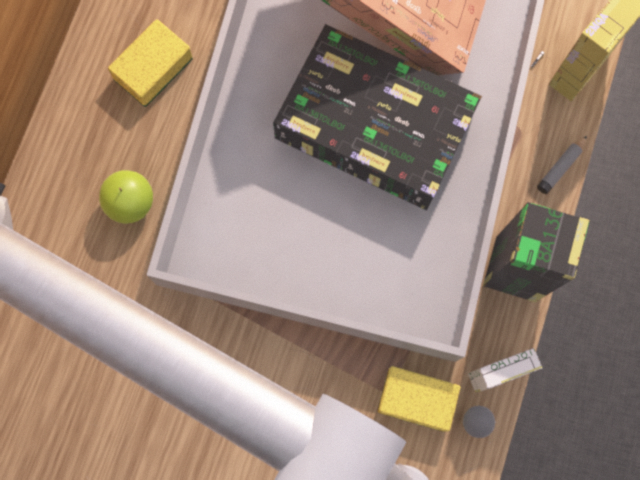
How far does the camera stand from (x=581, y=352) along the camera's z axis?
1.87 meters

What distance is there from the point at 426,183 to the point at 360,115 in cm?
12.2

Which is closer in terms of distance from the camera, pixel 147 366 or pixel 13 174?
pixel 147 366

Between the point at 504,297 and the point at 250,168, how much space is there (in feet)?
1.23

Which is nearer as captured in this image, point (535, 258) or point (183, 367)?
point (183, 367)

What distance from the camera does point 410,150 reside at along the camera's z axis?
1.19 m

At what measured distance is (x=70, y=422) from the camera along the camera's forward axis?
1182mm

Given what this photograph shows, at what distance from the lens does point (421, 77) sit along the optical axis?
1.21 meters

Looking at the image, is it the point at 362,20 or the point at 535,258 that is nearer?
the point at 535,258

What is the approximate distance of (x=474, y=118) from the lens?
49.98 inches

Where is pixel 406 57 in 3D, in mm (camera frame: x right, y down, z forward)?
(115, -243, 1248)

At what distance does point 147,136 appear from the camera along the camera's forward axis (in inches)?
49.71

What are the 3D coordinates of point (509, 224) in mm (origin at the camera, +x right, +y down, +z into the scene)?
(233, -19, 1148)

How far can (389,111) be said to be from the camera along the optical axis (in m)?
1.20

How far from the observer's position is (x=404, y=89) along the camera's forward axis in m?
1.21

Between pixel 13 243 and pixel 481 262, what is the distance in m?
0.65

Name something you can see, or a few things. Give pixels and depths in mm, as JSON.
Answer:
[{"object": "sponge", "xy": [150, 63], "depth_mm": 1242}]

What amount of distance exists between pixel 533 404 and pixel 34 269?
1386mm
